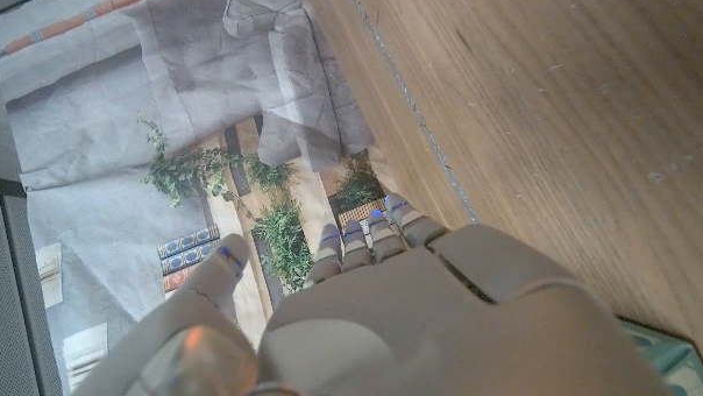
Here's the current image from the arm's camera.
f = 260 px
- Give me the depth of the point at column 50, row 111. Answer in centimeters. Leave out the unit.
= 64.6
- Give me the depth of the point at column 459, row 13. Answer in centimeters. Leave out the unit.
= 20.2
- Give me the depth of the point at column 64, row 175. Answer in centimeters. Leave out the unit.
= 62.8
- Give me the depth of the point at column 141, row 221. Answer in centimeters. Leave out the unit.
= 58.8
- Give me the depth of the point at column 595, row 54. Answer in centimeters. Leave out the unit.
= 13.0
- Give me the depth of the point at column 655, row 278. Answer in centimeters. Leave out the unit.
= 14.9
